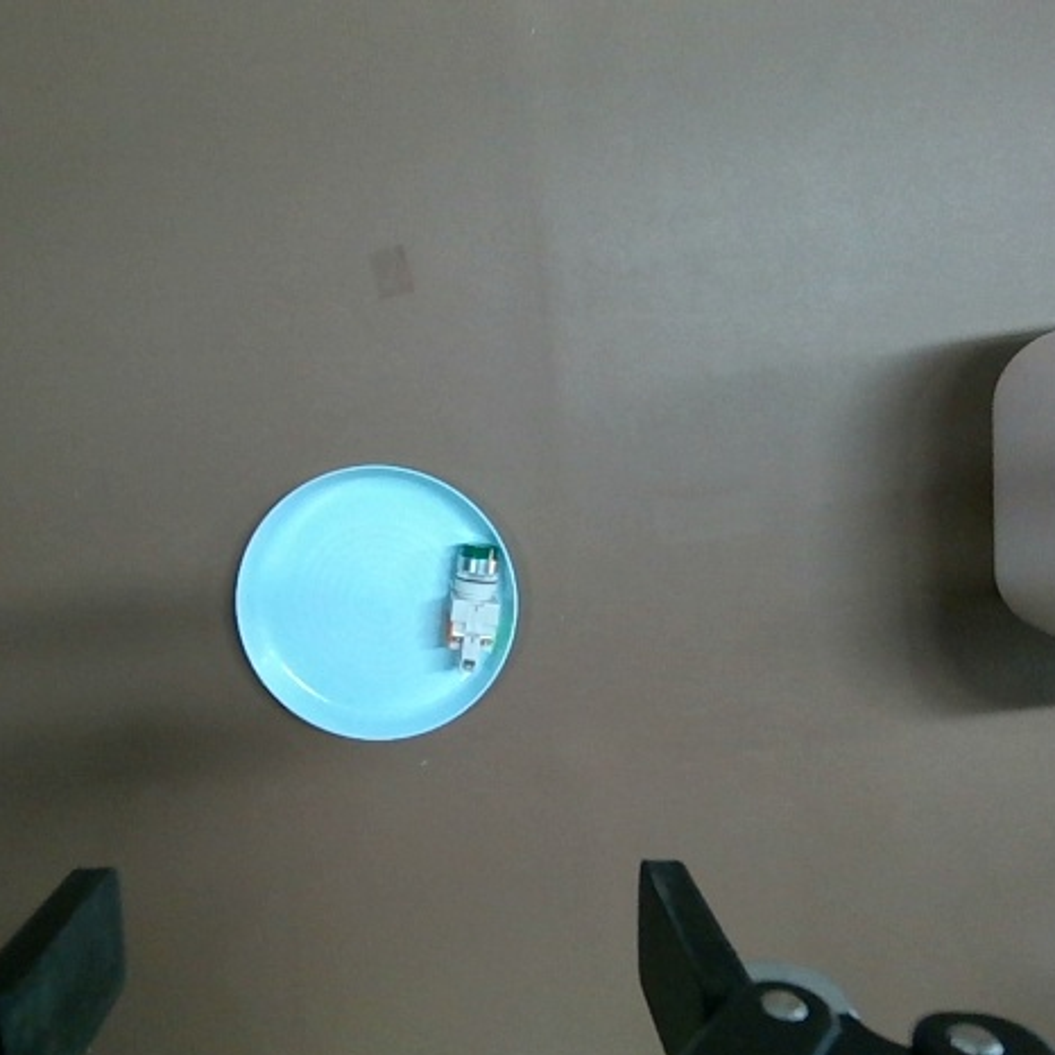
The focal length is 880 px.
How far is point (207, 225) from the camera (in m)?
0.550
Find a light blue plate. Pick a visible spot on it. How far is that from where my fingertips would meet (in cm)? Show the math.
Where the fingertips would meet: pixel (385, 884), depth: about 16.4 cm
Light blue plate: pixel (345, 578), depth: about 58.7 cm
Forward = object depth - fingertip depth = 58.7 - 16.4 = 42.3 cm
Right of the fingertips: about -5.3 cm
Down from the fingertips: about -4.5 cm
Distance = sqrt(forward^2 + right^2 + down^2) = sqrt(42.3^2 + (-5.3)^2 + (-4.5)^2) = 42.9 cm
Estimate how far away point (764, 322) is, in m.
0.563
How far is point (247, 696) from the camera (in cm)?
60.1
